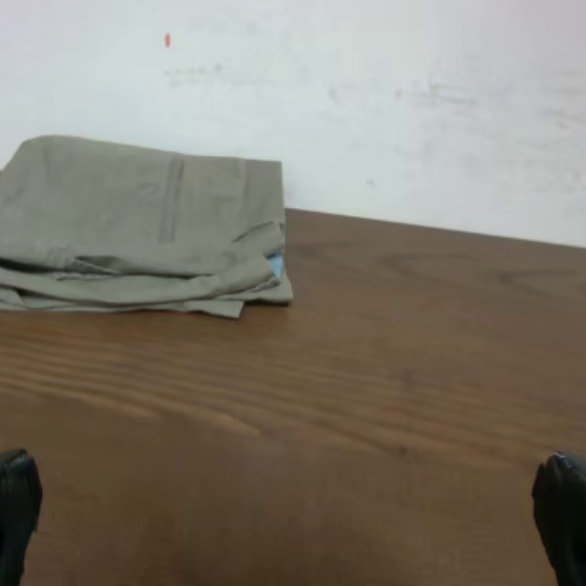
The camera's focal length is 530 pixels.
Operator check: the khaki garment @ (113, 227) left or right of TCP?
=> left
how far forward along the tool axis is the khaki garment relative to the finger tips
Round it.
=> around 0.39 m
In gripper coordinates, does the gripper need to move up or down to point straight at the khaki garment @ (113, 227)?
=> down
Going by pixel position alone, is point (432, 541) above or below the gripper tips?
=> below
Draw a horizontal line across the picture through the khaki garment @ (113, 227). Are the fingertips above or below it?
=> below
